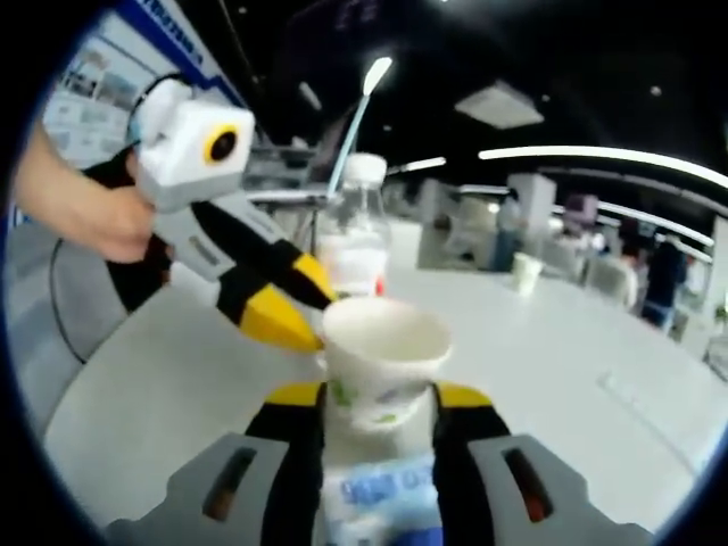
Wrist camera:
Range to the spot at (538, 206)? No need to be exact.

The camera sees the spot at (538, 206) at a depth of 377 cm.

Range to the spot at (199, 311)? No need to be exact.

The camera sees the spot at (199, 311) at a depth of 25 cm.

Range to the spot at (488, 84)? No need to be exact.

The camera sees the spot at (488, 84) at a depth of 189 cm.

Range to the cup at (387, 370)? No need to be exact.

The camera sees the cup at (387, 370) at a depth of 10 cm.

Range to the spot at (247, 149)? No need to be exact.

The camera sees the spot at (247, 149) at a depth of 13 cm.

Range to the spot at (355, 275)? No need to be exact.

The camera sees the spot at (355, 275) at a depth of 17 cm.

